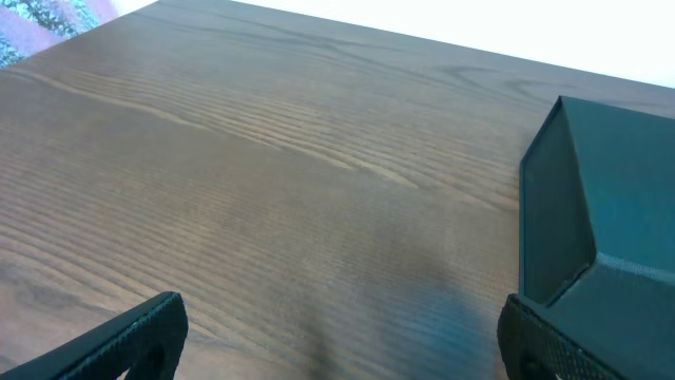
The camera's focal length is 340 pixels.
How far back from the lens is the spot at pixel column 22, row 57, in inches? 24.2 inches
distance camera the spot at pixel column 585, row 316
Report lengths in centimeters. 20.0 centimeters
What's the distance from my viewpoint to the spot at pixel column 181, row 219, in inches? 10.9 inches
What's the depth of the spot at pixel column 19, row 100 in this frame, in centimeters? 37.0 centimeters
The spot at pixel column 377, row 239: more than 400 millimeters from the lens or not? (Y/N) N
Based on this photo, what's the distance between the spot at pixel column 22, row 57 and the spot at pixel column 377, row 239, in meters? 0.747 meters
